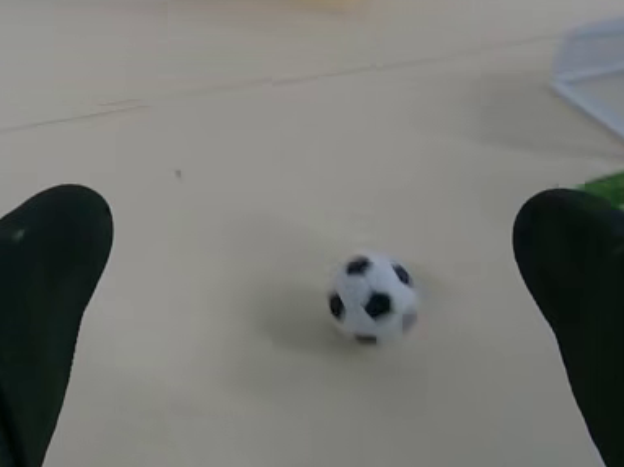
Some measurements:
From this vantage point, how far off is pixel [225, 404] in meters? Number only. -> 0.151
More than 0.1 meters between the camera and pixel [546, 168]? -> Yes
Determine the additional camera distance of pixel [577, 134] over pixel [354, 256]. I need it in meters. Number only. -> 0.077
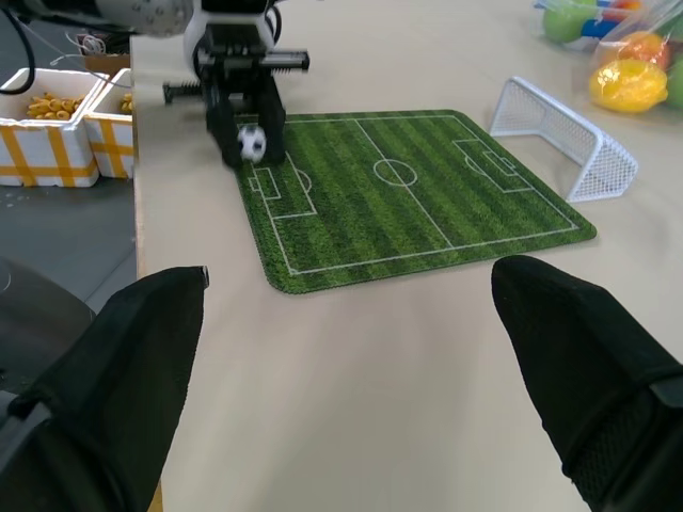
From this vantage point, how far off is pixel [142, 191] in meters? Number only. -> 0.271
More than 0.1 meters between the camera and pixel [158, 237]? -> Yes
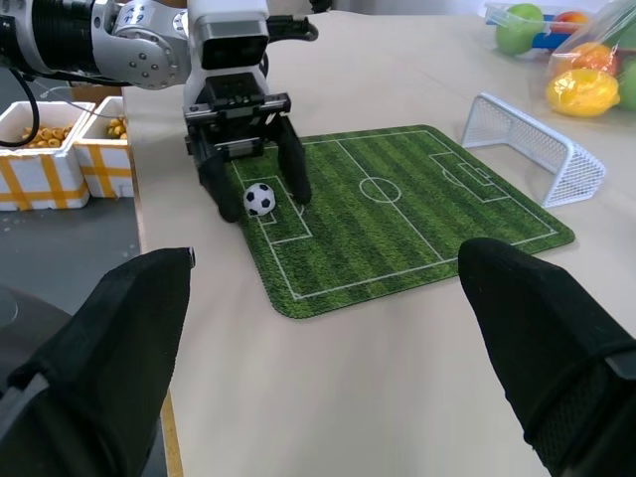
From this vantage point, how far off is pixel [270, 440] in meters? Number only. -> 0.165
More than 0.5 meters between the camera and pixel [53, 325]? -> No
